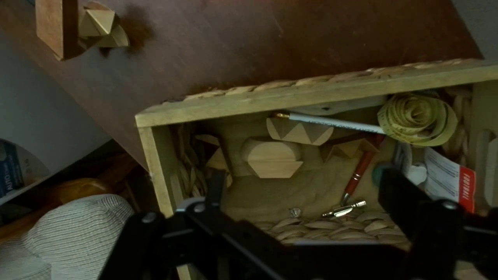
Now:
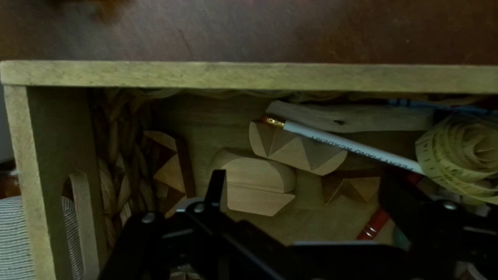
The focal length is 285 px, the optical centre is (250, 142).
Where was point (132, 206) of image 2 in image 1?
[197, 186]
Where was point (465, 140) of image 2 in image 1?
[405, 109]
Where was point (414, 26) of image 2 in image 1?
[366, 34]
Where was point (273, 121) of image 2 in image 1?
[281, 115]
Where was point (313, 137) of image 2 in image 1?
[310, 121]
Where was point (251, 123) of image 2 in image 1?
[267, 119]
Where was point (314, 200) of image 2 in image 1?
[316, 162]
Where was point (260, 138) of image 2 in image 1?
[274, 127]
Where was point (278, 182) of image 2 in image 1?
[291, 154]
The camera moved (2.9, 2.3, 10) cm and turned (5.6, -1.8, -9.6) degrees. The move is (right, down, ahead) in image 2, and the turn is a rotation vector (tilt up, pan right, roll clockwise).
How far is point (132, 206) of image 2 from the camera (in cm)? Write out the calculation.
In image 1: (197, 186)
Lens distortion: small
Without the rotation = (197, 186) rotated by (-5.6, 1.8, 9.6) degrees = (196, 206)
Parallax in x = 196 − 132 = 64 px
Pixels from centre = 196 − 250 = -54 px
Depth = (focal length × move right − pixels from centre × move ahead) ÷ parallax = (285 × 2.9 − (-54) × 10) ÷ 64 = (826.5 − (-540)) ÷ 64 = 1366.5 ÷ 64 = 21.4 cm
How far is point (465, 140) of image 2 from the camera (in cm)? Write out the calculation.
In image 1: (405, 109)
Lens distortion: small
Without the rotation = (405, 109) rotated by (-5.6, 1.8, 9.6) degrees = (418, 164)
Parallax in x = 418 − 465 = -47 px
Pixels from centre = 418 − 250 = 168 px
Depth = (focal length × move right − pixels from centre × move ahead) ÷ parallax = (285 × 2.9 − 168 × 10) ÷ (-47) = (826.5 − 1680) ÷ (-47) = -853.5 ÷ (-47) = 18.2 cm
